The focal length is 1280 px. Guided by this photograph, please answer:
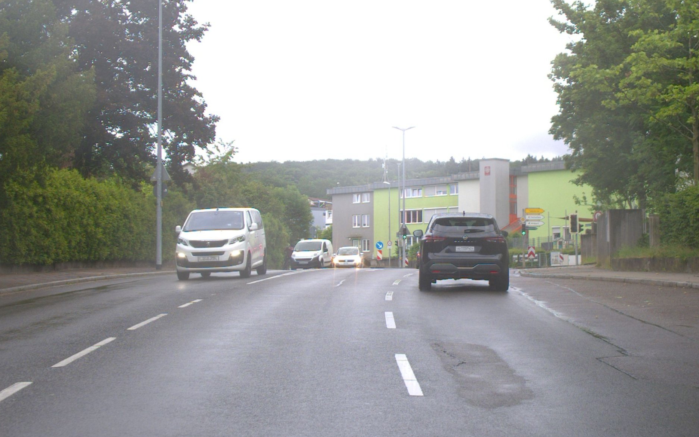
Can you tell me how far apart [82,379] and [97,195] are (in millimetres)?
32577

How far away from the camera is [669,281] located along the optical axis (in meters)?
27.4

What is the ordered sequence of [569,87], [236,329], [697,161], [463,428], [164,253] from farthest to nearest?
[164,253] → [569,87] → [697,161] → [236,329] → [463,428]

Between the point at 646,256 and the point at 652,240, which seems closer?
the point at 646,256

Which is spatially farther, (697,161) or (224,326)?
(697,161)

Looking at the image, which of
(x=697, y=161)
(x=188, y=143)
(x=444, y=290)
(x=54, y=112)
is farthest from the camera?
(x=188, y=143)

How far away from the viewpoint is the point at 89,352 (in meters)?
13.4

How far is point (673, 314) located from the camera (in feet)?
62.9

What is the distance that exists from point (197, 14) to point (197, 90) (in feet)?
11.2

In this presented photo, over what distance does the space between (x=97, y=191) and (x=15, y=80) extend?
17922 mm

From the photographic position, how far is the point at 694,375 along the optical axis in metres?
12.1

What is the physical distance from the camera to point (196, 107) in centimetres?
5332

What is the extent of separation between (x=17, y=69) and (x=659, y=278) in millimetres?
15347

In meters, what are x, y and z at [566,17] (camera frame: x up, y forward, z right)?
(6.94, 44.56, 7.54)

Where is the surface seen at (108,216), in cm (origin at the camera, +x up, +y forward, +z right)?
(8, 4403, -828)

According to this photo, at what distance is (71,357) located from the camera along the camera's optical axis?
13.1 meters

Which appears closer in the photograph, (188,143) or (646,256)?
(646,256)

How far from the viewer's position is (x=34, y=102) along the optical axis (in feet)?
88.6

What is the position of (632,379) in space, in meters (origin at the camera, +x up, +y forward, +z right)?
(-1.46, 11.69, 2.58)

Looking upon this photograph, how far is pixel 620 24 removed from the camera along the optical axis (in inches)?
1612

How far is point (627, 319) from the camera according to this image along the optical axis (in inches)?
732

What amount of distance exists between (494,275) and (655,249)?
37.4 ft

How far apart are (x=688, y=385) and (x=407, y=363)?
2.63 metres
